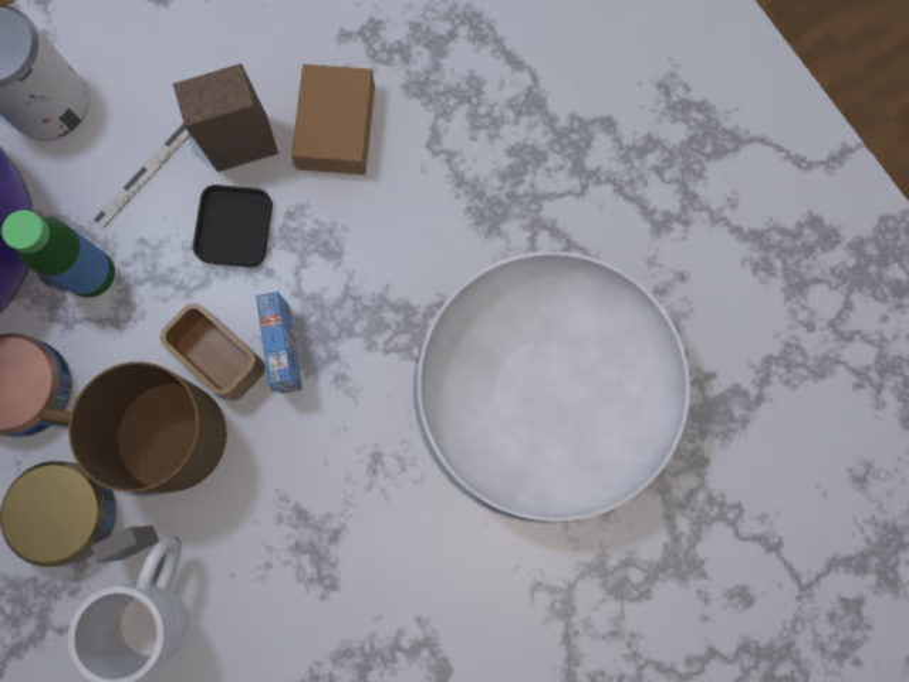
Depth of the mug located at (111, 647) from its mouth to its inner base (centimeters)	7.9
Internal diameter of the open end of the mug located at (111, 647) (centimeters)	6.1
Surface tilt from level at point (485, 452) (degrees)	27
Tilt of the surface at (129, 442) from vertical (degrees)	90
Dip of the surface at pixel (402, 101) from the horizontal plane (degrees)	0
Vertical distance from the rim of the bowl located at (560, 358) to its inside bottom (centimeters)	5.7
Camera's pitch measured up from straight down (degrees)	11
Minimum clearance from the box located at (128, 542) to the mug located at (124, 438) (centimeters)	2.7
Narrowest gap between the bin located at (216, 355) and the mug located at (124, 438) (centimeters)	0.6
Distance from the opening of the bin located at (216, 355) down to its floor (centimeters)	3.6
